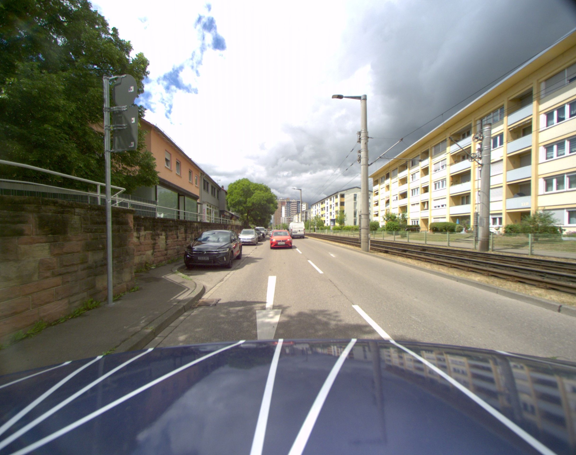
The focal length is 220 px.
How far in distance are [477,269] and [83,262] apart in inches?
503

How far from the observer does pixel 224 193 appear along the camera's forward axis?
3427cm

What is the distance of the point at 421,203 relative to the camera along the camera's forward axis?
116 ft

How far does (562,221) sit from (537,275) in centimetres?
1628

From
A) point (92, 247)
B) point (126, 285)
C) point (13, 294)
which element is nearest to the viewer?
point (13, 294)

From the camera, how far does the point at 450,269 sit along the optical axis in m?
8.72

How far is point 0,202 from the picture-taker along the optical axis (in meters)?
6.28

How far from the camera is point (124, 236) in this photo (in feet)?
15.0

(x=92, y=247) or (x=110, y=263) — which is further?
(x=110, y=263)

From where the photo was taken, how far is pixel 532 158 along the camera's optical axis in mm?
18962

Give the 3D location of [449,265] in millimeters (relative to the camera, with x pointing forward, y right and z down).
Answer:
(9030, 6572, 1569)

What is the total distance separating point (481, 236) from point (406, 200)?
2873 cm

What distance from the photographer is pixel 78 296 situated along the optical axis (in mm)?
3460

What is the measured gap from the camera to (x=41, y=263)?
2.92 meters

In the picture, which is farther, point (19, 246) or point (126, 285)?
point (126, 285)

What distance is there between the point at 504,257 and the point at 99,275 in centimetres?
1632

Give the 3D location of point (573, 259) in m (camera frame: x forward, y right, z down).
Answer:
(10.31, 13.02, 1.50)

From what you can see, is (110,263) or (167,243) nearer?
(110,263)

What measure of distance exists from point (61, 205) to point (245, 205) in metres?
22.0

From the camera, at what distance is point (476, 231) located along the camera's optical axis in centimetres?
1431

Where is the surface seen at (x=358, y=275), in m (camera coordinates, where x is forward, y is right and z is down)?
(7.53, 2.42, 1.65)

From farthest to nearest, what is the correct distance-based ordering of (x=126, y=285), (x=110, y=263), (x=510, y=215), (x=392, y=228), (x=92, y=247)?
(x=392, y=228) > (x=510, y=215) > (x=126, y=285) > (x=110, y=263) > (x=92, y=247)

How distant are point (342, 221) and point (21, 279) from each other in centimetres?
6650
